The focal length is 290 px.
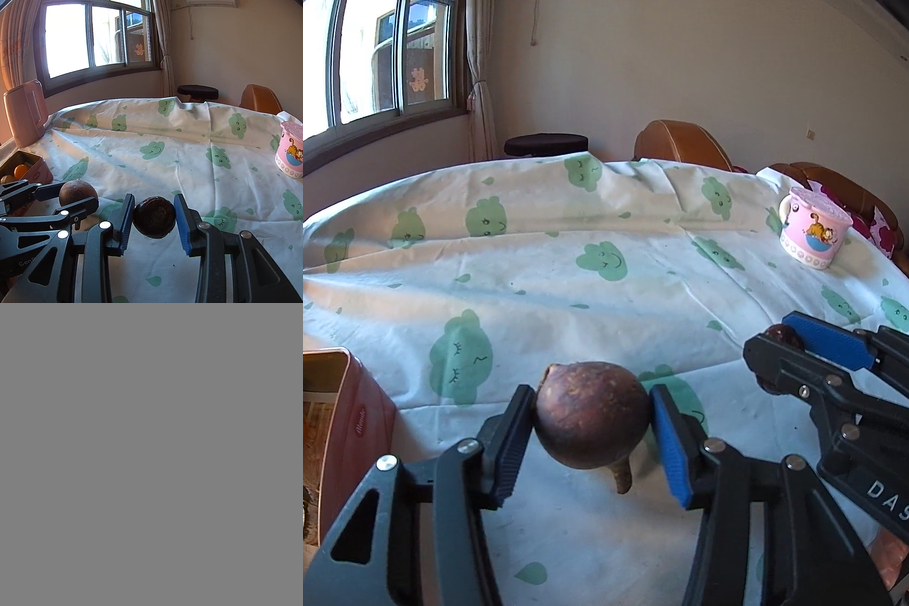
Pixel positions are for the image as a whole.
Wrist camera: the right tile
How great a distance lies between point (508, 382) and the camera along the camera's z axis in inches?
5.94

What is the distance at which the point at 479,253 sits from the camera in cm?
24.6

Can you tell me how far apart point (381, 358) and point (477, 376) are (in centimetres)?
7.8

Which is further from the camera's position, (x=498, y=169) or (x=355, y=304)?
(x=498, y=169)

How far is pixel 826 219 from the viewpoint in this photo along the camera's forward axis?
0.863 ft

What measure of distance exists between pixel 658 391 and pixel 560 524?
0.07 meters

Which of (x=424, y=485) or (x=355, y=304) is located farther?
(x=355, y=304)

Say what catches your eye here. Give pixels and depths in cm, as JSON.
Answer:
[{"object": "pink tin", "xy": [362, 411], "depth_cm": 9.2}, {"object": "round dark-brown fruit", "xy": [592, 415], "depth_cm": 9.3}]

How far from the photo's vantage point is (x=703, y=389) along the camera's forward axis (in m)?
0.16

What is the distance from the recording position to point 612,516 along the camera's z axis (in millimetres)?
102

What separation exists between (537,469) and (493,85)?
101.02 inches

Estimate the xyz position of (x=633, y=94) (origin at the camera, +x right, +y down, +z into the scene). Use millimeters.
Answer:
(243, -1666, 1828)

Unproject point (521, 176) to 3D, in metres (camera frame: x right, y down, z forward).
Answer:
(-0.093, -0.143, 0.287)

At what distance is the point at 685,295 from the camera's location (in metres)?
0.23

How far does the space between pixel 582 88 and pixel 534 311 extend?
2.36 metres

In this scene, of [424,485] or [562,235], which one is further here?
[562,235]

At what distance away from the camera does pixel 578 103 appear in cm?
187.8

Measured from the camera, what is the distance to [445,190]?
0.26m
